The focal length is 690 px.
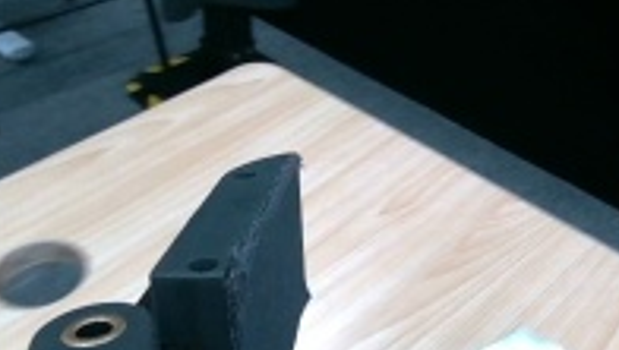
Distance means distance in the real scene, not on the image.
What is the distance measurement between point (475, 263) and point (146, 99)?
137.9cm

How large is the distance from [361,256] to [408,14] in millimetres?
892

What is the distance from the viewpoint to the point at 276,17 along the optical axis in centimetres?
150.3

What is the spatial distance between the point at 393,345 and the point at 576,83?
79.4 cm

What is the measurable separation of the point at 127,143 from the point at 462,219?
0.235 meters

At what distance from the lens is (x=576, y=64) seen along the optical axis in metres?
1.012

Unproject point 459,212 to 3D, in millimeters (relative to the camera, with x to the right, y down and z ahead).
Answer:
(100, 25, 447)

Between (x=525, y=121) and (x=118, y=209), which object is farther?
(x=525, y=121)

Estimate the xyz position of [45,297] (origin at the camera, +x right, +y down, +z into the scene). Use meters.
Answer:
(-0.139, 0.067, 0.391)

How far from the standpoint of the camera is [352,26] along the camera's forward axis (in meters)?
1.352

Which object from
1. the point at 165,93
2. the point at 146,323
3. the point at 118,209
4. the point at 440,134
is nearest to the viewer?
the point at 146,323

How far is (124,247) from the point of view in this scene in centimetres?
42.0

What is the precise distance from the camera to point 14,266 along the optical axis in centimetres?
40.8

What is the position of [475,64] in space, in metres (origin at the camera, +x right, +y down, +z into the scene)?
(0.287, -0.190, 1.160)

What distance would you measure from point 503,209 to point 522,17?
0.692 metres

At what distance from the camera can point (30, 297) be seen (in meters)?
0.391

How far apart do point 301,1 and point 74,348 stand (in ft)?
4.625

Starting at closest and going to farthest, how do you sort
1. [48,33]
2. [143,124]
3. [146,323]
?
[146,323] < [143,124] < [48,33]

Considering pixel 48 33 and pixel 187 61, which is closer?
pixel 187 61

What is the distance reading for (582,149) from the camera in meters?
1.070

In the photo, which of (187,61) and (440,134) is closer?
(440,134)

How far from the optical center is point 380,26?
1.293m

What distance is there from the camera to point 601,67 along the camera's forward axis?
0.983 m
